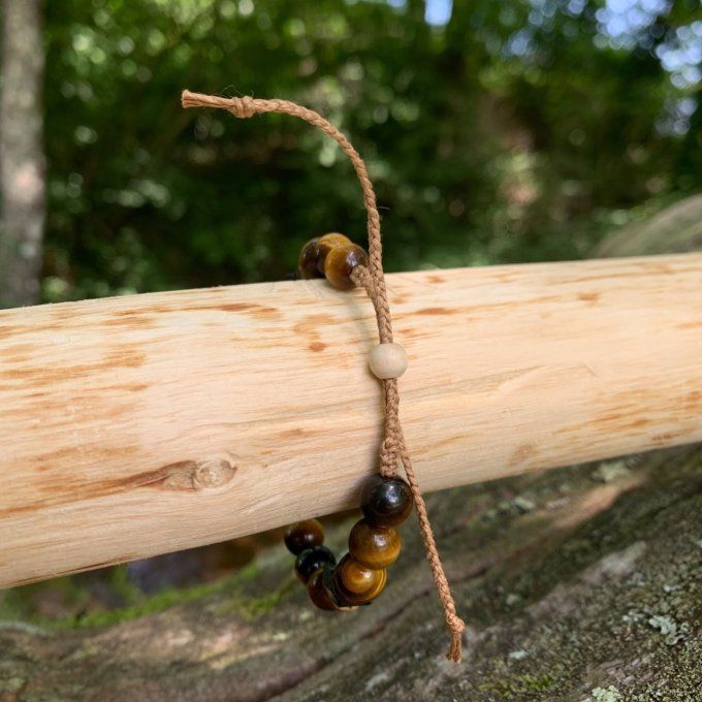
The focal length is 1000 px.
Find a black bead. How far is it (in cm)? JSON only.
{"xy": [386, 501], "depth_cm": 18.5}
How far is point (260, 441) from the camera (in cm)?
17.7
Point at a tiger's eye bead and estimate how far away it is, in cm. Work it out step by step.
Position in the image: (374, 544)
Opposite edges: (349, 534), (397, 555)
Size in the image = √((397 - 349)² + (555 - 534)²) = 52 px
True size ≈ 1.0 cm
Distance = focal length · true size / size in the image = 1000 · 1.0 / 52 = 19.2 cm
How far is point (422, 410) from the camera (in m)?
0.189
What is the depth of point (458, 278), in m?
0.209
